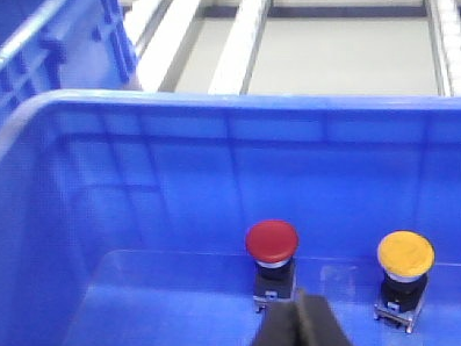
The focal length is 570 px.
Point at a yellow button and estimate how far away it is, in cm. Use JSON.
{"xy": [404, 251], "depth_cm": 38.3}
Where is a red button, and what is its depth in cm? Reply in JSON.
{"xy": [273, 237], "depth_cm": 39.7}
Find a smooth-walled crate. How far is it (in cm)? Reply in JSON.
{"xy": [87, 318], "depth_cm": 44.4}
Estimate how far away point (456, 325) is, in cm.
42.1
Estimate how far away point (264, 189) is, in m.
0.429
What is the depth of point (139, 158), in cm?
42.1
